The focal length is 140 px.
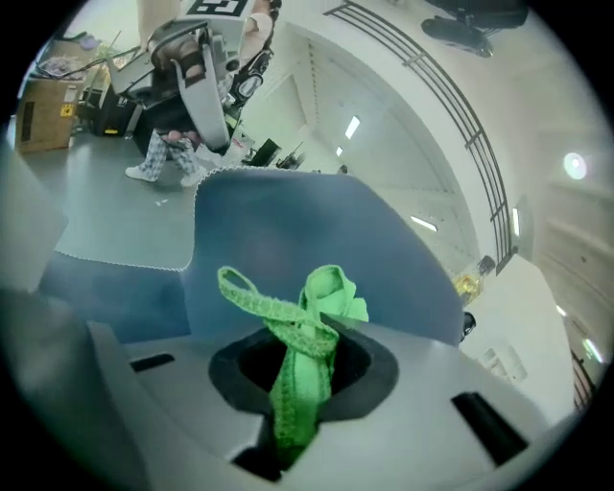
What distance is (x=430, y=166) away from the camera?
1.919m

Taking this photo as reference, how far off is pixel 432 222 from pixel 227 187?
4.708 metres

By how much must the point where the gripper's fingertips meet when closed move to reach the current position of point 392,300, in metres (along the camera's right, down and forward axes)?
(0.093, 0.003, 0.018)

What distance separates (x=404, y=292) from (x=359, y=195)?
133mm

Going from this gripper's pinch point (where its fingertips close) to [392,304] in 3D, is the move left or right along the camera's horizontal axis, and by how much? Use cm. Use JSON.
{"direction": "right", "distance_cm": 9.3}

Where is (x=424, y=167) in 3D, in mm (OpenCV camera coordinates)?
(2244, -1441, 2085)

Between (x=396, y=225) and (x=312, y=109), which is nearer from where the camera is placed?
(x=396, y=225)

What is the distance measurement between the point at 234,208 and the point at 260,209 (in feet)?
0.141

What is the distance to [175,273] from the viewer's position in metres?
0.260

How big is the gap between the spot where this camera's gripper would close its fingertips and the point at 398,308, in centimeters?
9.9

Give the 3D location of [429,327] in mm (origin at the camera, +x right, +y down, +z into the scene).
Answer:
(122, 83, 105)

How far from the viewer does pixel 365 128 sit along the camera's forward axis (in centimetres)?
272.7

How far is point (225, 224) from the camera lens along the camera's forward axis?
0.211 m

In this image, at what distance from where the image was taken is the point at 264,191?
0.200m

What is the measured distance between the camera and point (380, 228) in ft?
0.524

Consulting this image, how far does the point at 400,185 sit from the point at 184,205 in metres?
4.627

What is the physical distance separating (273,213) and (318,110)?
5473 millimetres

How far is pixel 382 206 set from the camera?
6.77 inches

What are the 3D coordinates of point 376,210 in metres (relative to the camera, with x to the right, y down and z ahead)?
(0.090, -0.042, 0.171)

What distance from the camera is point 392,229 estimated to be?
0.156 m

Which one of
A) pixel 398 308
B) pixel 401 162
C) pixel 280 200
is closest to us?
pixel 398 308

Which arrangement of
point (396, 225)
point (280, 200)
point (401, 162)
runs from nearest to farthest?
point (396, 225) → point (280, 200) → point (401, 162)

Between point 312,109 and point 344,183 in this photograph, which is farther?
point 312,109

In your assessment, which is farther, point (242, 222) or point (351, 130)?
point (351, 130)

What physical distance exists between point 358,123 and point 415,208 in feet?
9.536

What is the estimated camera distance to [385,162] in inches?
128.88
